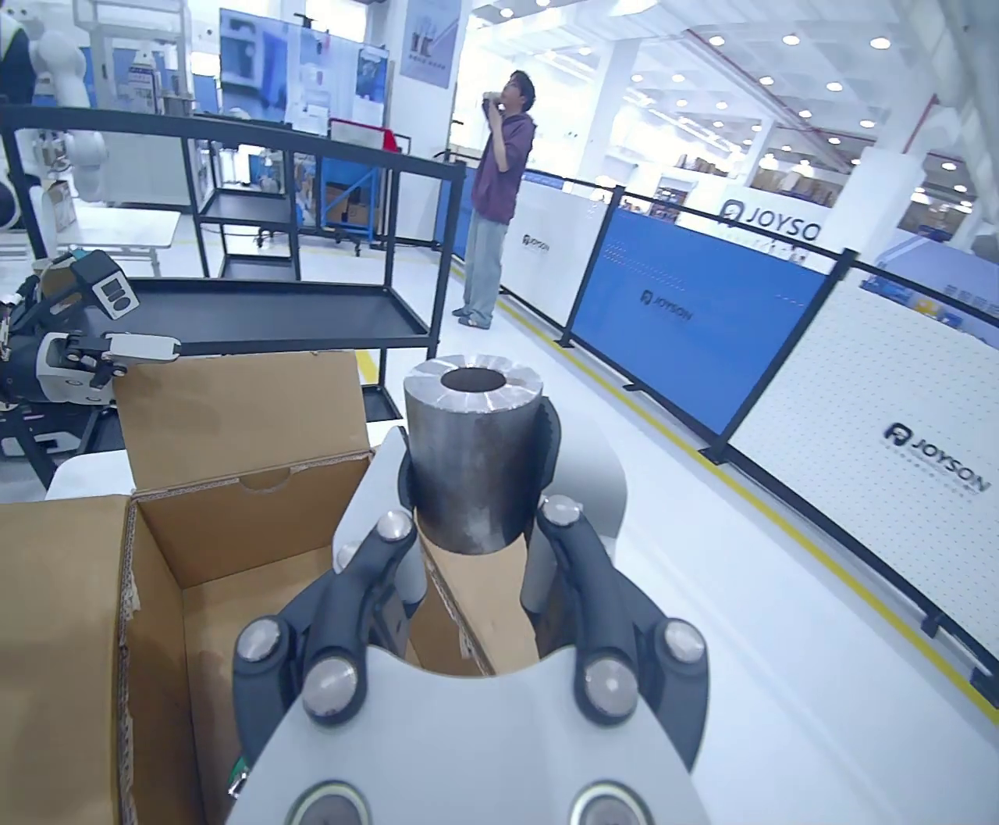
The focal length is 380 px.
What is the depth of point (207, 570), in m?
0.41
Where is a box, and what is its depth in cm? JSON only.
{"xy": [126, 600], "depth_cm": 26.2}
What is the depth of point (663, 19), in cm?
287.0
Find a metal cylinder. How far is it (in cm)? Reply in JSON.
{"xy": [470, 408], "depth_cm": 8.9}
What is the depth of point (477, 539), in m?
0.11
